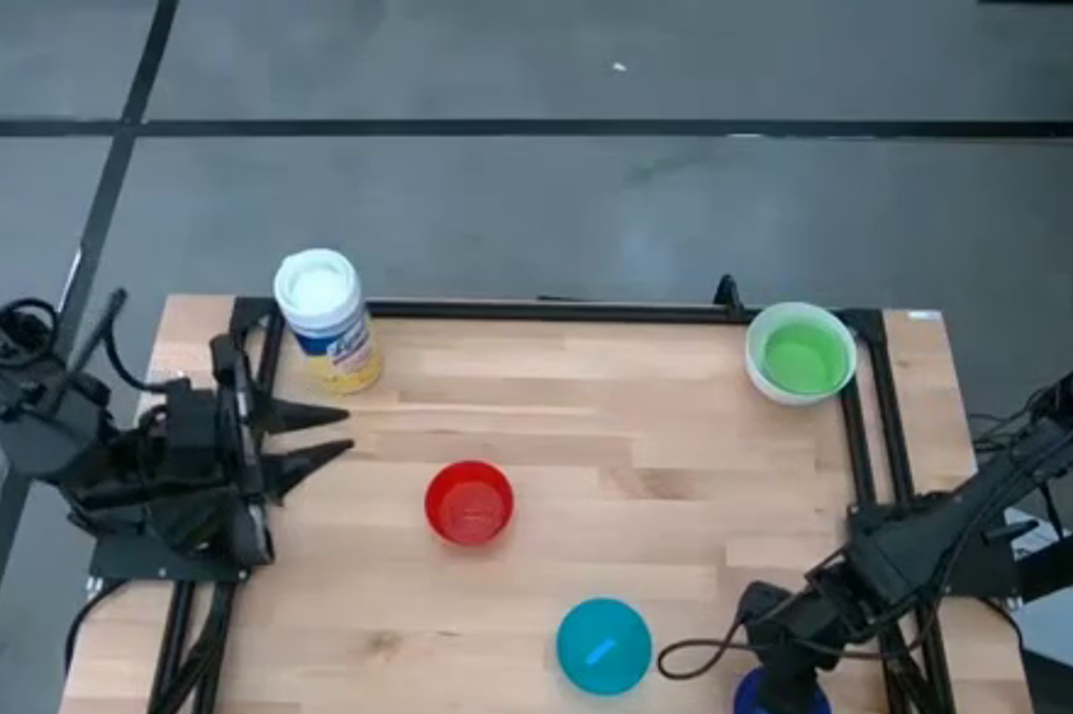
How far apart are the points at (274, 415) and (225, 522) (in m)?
0.090
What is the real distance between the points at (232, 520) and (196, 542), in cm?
41.2
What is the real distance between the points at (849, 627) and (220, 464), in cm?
57.3
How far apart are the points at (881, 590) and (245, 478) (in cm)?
55.8
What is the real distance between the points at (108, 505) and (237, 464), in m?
0.101
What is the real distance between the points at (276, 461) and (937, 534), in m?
0.574
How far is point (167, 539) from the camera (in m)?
0.912
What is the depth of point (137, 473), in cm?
57.2
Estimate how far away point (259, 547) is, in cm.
55.8
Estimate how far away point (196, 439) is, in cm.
52.8
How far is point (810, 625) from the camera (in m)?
0.724
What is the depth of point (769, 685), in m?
0.809
